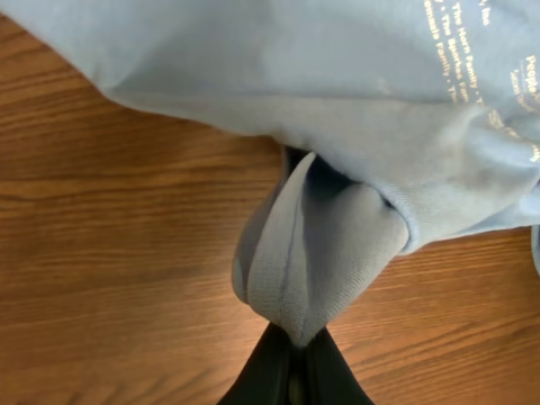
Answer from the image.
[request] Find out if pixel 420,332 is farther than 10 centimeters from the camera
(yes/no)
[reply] yes
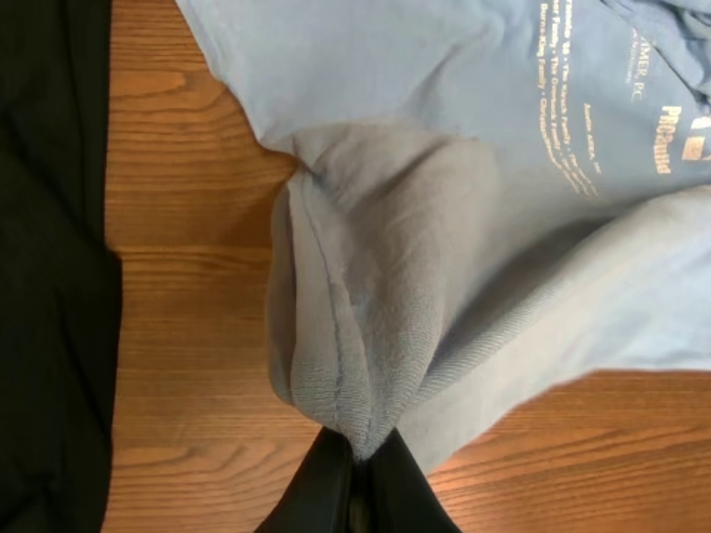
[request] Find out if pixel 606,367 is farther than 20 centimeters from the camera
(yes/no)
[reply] yes
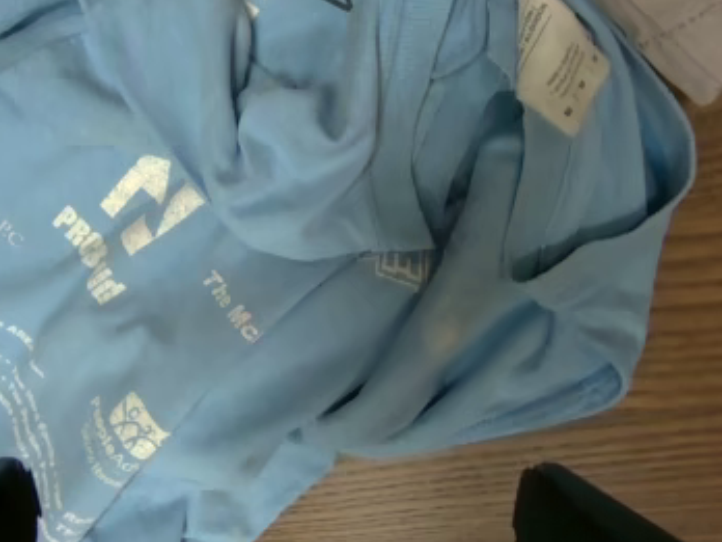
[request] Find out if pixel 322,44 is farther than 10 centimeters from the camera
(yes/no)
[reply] yes
